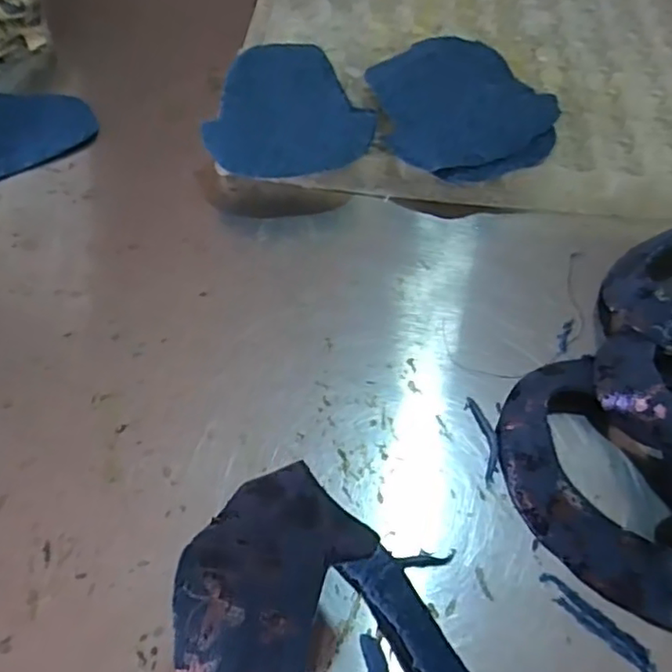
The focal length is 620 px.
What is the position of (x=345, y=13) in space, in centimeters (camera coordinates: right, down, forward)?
(0.9, -31.9, 61.3)

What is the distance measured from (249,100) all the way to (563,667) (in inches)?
17.21

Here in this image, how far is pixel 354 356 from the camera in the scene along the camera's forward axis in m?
0.411

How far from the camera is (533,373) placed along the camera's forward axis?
1.320 feet

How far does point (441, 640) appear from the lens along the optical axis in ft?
1.026

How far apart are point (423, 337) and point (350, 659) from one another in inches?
8.01

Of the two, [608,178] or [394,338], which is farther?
[608,178]

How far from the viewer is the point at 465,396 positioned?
394mm

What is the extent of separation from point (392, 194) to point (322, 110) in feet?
0.281

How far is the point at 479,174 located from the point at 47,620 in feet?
1.317

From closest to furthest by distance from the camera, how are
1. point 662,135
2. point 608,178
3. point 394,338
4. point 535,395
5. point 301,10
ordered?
point 535,395, point 394,338, point 608,178, point 662,135, point 301,10

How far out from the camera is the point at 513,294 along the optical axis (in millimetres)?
450

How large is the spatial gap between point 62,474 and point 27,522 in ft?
0.100

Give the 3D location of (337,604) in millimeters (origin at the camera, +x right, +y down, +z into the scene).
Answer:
(1, 139, 322)

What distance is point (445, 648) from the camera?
1.017ft

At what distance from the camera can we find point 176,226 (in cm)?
48.2

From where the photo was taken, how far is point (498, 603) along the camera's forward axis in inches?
12.88

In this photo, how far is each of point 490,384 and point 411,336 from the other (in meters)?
0.062

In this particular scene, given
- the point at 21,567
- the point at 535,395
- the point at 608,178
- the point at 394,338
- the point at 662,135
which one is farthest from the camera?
the point at 662,135

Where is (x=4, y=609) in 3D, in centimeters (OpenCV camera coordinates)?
(-17.2, 14.2, 32.2)

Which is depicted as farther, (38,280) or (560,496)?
(38,280)

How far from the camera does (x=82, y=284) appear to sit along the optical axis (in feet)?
1.435
